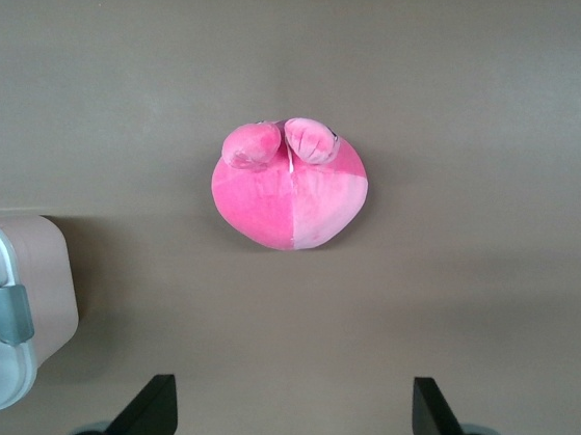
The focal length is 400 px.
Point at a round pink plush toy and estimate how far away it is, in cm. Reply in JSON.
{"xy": [290, 193], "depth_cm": 41.7}
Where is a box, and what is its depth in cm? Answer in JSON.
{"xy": [27, 313], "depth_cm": 44.2}
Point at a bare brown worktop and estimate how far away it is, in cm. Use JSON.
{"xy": [509, 146], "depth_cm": 55.3}
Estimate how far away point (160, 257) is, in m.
0.582
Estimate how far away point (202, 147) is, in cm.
55.2
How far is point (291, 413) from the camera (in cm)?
62.9
